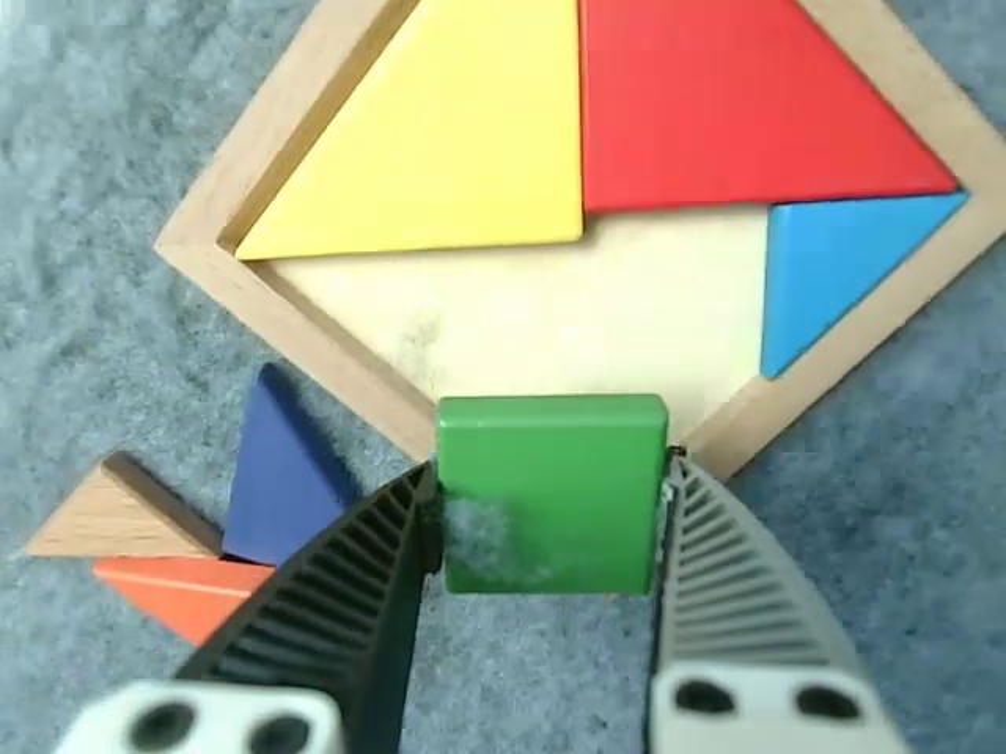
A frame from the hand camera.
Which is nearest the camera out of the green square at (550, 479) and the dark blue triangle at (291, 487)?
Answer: green square
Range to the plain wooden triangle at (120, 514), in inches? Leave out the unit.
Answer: 6.3
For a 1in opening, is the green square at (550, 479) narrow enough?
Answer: nope
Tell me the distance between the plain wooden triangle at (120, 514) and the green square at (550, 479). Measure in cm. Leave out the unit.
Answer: 10.3
